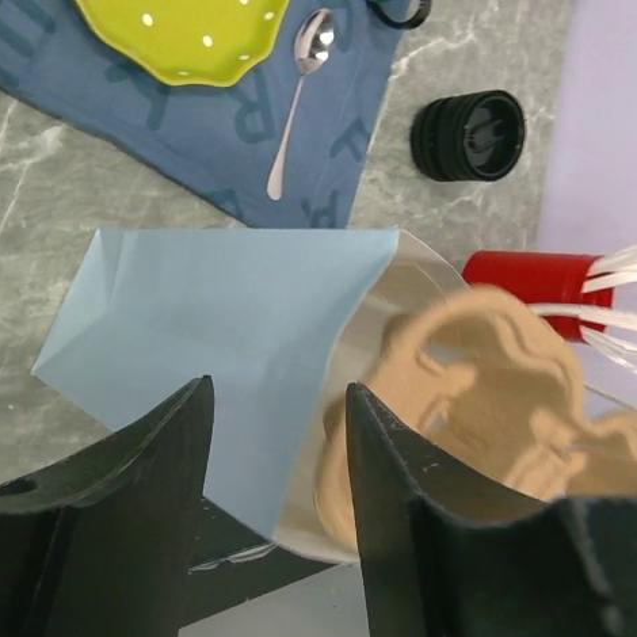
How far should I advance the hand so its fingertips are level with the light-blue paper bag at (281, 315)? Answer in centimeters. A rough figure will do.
It's 4cm.
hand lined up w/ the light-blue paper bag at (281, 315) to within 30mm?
yep
